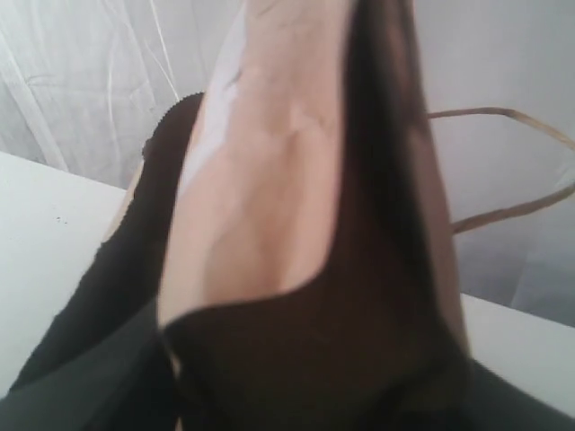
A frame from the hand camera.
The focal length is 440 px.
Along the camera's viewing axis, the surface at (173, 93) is 524 mm out.
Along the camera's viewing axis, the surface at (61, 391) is 66 mm out.
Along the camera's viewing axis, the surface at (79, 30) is 523 mm out.
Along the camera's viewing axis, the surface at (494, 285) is 481 mm out.
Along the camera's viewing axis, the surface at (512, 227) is 427 mm out.
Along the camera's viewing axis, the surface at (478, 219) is 438 mm out.
